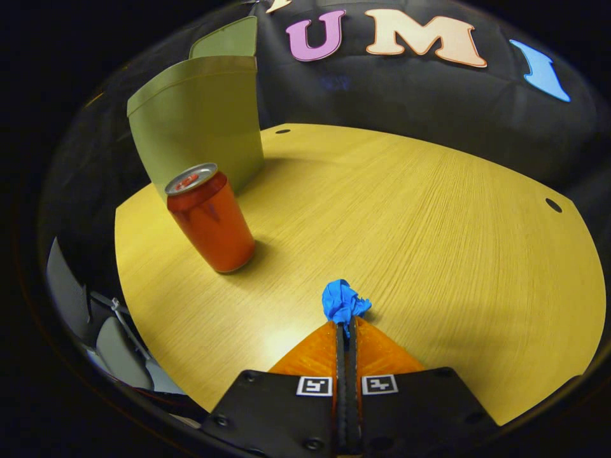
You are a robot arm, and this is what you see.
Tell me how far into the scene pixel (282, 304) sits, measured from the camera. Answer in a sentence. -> The depth is 183 millimeters.
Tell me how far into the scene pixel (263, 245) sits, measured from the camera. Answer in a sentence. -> The depth is 249 millimeters.
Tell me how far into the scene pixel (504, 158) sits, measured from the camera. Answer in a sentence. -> The depth is 357 millimeters.
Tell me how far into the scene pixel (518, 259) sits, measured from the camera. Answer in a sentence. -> The depth is 159 millimeters.
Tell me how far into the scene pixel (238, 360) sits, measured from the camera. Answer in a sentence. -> The depth is 143 millimeters.
